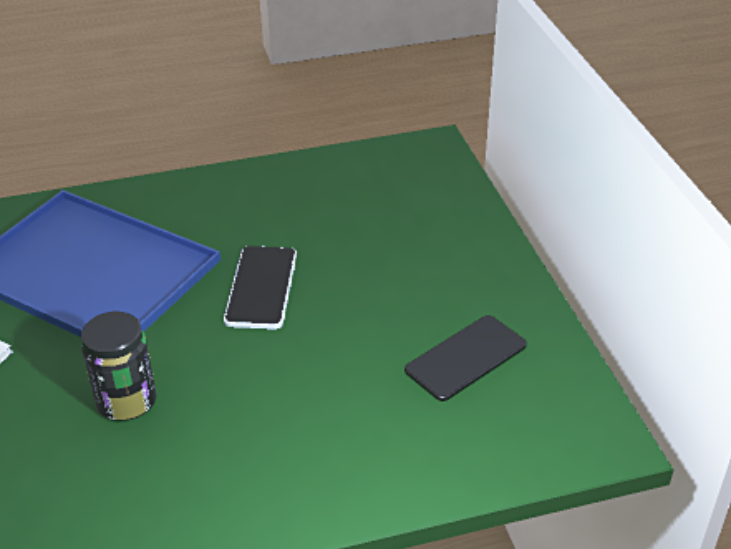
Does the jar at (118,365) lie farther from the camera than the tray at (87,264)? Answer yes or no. No
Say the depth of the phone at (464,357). 4.1 feet
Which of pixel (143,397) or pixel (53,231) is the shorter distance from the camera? Pixel (143,397)
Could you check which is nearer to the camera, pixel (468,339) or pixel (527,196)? Pixel (468,339)
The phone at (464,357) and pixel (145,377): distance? 1.2 feet
